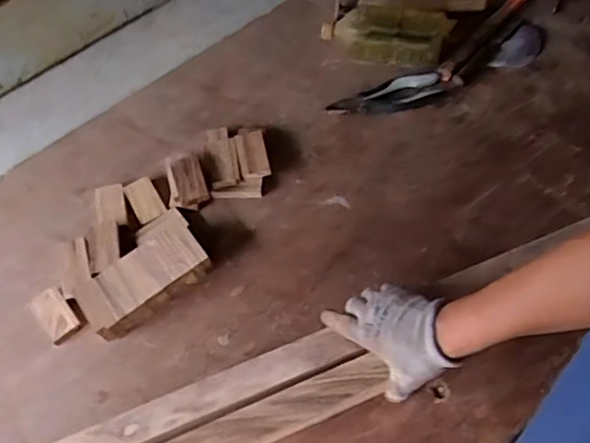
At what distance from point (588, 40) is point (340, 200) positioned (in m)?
0.506

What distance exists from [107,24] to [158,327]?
176.1cm

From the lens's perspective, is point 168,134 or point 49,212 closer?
point 49,212

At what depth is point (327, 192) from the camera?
2.977ft

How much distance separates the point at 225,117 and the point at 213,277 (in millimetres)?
302

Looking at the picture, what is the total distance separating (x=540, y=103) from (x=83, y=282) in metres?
0.751

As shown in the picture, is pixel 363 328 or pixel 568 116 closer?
pixel 363 328

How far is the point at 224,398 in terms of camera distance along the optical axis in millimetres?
729

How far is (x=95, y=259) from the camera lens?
0.867 metres

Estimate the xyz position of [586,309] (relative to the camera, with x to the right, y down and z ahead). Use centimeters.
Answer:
(26.2, 7.9, 52.7)

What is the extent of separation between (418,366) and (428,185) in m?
0.328

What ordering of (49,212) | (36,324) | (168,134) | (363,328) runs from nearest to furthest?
(363,328) < (36,324) < (49,212) < (168,134)

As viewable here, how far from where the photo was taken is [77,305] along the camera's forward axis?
0.839 metres

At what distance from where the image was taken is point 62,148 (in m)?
0.996

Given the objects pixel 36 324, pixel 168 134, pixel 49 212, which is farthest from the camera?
pixel 168 134

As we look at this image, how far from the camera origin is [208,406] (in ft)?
2.383

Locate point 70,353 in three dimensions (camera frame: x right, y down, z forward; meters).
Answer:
(-0.312, 0.183, 0.814)

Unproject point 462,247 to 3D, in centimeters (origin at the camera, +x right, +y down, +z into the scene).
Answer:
(23.8, 3.7, 82.9)

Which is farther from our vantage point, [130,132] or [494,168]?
[130,132]

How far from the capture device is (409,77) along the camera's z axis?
0.978 meters

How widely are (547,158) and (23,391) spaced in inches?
32.39

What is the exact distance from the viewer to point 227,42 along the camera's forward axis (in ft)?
3.552

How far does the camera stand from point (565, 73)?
94.8 centimetres
